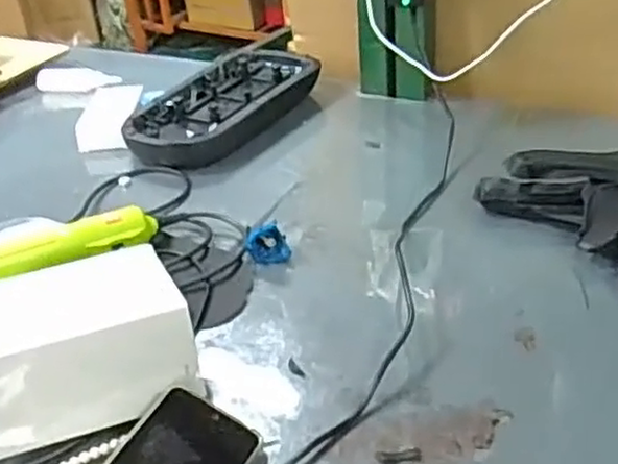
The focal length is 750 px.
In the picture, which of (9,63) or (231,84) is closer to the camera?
(231,84)

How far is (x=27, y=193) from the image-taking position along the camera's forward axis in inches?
36.23

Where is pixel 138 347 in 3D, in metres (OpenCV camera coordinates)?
(-0.120, 0.082, 0.524)

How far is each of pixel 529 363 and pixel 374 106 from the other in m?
0.546

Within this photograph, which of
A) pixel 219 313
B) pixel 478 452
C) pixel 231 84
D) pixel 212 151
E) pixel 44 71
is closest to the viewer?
pixel 478 452

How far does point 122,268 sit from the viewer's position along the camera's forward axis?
0.555m

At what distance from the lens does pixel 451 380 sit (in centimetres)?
56.3

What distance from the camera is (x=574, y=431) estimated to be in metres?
0.518

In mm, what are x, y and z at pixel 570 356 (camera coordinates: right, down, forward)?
(203, 97, 576)

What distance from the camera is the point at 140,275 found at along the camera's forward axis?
0.545 m

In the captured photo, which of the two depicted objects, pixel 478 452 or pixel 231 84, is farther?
pixel 231 84

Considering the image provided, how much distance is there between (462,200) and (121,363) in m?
0.404

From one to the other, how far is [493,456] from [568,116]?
53.9 cm

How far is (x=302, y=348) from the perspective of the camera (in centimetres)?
60.9

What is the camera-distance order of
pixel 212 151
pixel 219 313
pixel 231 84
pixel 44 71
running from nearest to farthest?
pixel 219 313 → pixel 212 151 → pixel 231 84 → pixel 44 71

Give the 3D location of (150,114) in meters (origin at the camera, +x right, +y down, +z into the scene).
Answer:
(-0.196, -0.146, 0.936)

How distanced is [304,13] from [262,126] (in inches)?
9.92

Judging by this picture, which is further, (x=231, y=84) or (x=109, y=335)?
(x=231, y=84)

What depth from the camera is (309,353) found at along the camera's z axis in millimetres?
604

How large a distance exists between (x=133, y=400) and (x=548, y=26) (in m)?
0.664

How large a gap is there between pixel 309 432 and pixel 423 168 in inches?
22.56

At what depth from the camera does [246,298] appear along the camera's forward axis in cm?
66.7

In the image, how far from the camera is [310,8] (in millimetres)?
1097
